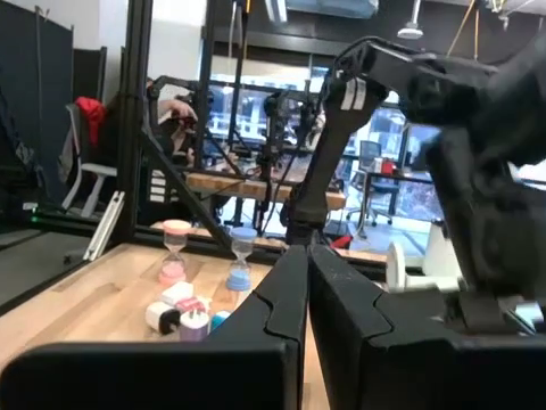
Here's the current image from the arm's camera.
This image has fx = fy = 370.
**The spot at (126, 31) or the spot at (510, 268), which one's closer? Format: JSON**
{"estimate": "spot at (510, 268)"}

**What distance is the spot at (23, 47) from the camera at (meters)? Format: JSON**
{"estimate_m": 2.85}

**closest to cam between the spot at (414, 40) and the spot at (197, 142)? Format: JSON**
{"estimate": "spot at (197, 142)"}

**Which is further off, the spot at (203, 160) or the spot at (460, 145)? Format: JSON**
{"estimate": "spot at (203, 160)"}

